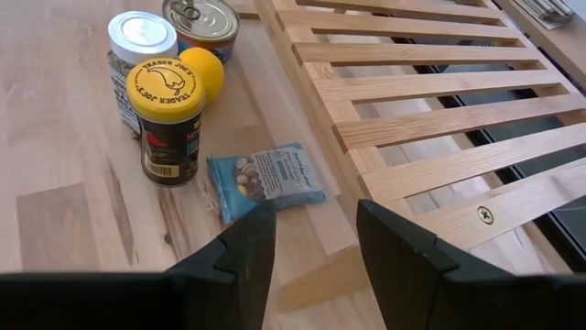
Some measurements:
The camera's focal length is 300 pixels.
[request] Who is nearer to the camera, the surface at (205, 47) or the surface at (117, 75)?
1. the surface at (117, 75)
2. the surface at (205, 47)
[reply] 1. the surface at (117, 75)
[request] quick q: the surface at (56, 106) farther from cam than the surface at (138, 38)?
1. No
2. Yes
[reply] 2. Yes
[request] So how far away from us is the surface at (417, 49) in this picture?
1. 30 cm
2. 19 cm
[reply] 2. 19 cm
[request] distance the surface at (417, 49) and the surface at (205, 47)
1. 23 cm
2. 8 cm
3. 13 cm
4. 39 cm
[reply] 1. 23 cm
